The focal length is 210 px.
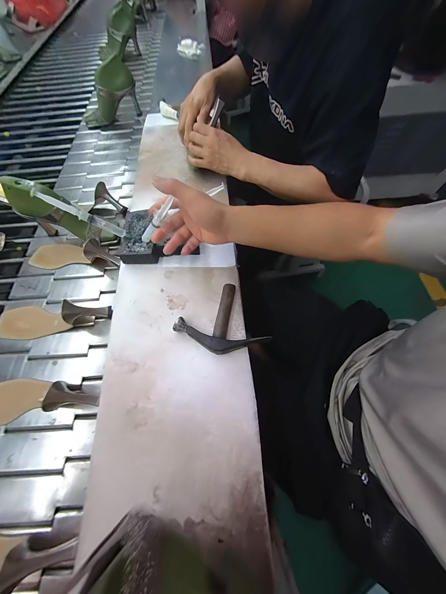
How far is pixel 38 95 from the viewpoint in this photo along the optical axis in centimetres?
101.6

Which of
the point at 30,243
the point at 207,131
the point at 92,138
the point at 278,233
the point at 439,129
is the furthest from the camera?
the point at 439,129

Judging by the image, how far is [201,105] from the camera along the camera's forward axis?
533 mm

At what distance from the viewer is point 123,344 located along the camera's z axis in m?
0.39

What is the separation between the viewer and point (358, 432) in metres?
0.34

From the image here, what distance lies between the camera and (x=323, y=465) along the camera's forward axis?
0.40 metres

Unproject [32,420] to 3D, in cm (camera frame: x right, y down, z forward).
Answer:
(-35.2, 22.8, 38.9)

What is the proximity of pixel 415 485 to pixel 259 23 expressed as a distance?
847mm

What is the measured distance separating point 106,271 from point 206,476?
475 millimetres

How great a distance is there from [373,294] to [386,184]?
1.12m

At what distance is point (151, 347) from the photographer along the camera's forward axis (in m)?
0.38

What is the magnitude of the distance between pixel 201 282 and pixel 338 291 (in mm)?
539

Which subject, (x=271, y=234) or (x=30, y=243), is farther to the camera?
(x=30, y=243)

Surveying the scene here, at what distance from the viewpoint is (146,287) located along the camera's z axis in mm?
434

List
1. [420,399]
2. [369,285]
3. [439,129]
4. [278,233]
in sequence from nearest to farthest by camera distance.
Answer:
[420,399] < [278,233] < [369,285] < [439,129]

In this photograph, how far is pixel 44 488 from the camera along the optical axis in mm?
343

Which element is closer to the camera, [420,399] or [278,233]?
[420,399]

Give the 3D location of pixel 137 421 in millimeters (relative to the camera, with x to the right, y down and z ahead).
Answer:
(-133, 194, 328)

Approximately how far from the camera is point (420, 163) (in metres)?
1.24

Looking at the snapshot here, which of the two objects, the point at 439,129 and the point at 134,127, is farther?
the point at 439,129

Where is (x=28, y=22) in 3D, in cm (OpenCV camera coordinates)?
(-125.6, -177.3, 136.1)

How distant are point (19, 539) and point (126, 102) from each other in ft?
4.30

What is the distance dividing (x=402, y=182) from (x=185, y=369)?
69.77 inches
